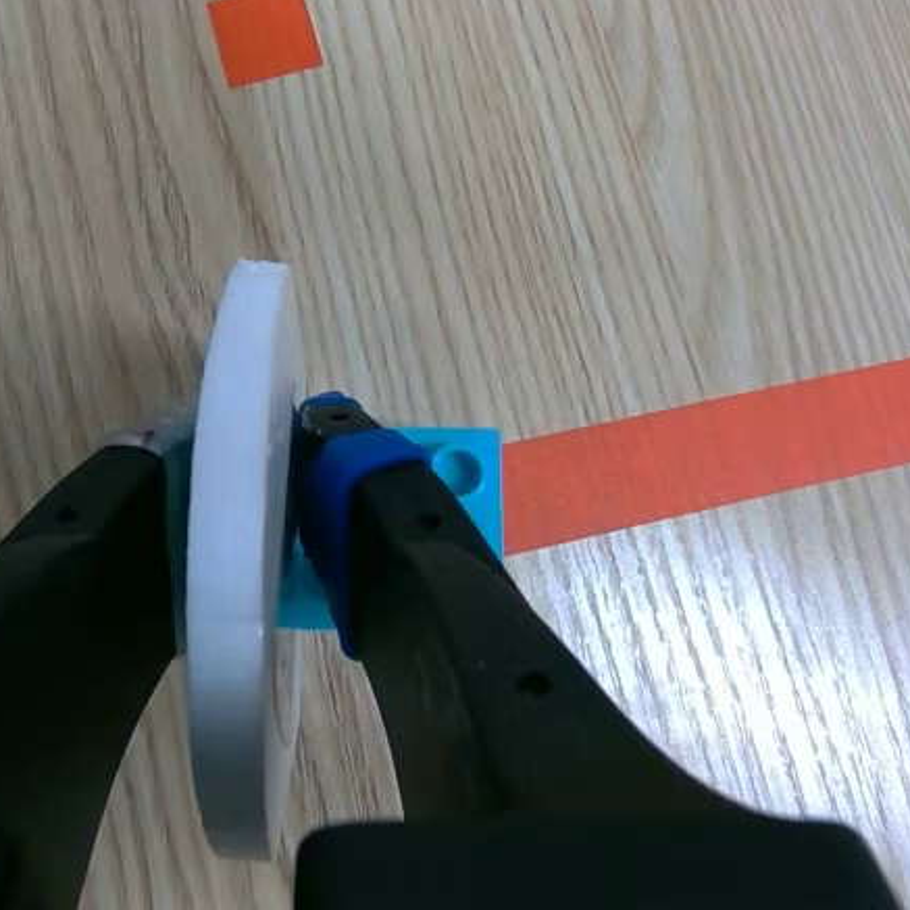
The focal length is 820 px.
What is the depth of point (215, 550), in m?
0.08
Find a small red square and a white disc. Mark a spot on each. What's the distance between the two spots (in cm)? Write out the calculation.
Small red square: at (261, 26), depth: about 16.7 cm
White disc: at (242, 661), depth: about 7.5 cm
Difference across the image: about 10.2 cm
Depth difference = 16.7 - 7.5 = 9.2 cm
Total distance = sqrt(difference across the image^2 + depth difference^2) = sqrt(10.2^2 + 9.2^2) = 13.7 cm
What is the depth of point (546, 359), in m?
0.16
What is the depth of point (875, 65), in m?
0.17
